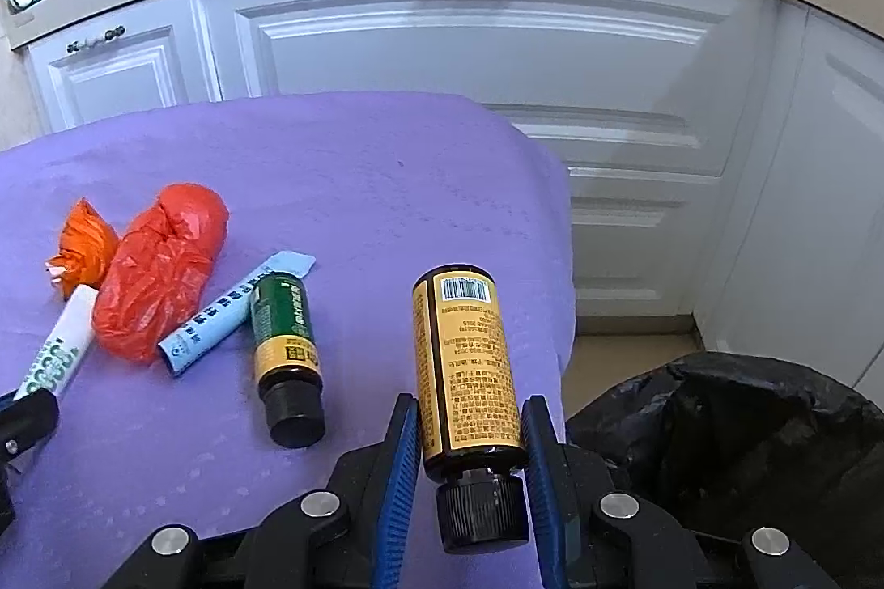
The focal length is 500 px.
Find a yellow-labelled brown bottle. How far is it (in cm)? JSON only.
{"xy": [473, 447], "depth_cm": 10.3}
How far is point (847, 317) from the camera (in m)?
0.46
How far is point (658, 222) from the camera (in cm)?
78.9
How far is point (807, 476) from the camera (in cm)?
25.9
